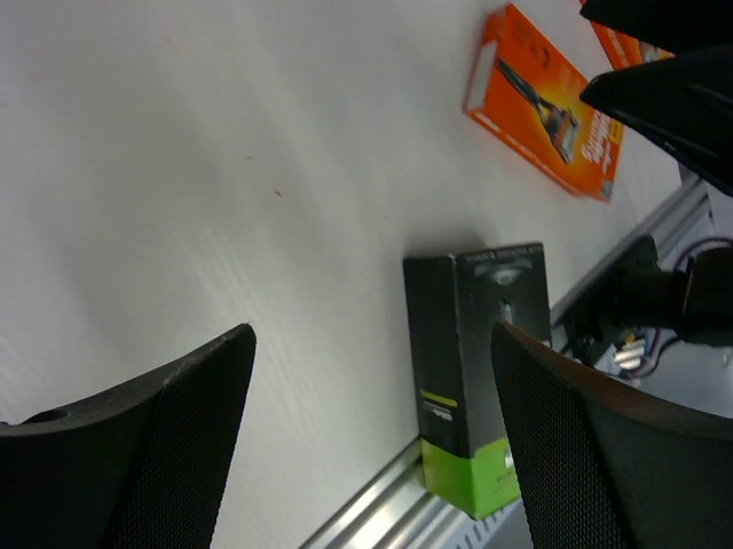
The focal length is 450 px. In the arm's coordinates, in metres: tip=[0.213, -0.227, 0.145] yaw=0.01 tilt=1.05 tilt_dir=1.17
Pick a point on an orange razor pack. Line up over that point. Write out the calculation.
Orange razor pack: pixel (525, 88)
Spot straight below the gripper: (238, 316)
Error right in the picture ≈ 0.235 m
Error up in the picture ≈ 0.187 m
Picture right, in the arm's axes = (cos(yaw), sin(yaw)) = (cos(0.01), sin(0.01)) = (1.000, 0.010)
Picture up, in the arm's axes = (-sin(yaw), cos(yaw)) = (-0.010, 1.000)
Move = error right × picture right + error up × picture up = 0.235 × (1.000, 0.010) + 0.187 × (-0.010, 1.000) = (0.233, 0.189) m
Goal = tip + move = (0.213, -0.227) + (0.233, 0.189) = (0.446, -0.038) m
Distance to move = √(0.233² + 0.189²) = 0.300 m
Lined up before the move (within 0.02 m)? 0.300 ≥ 0.02, so no
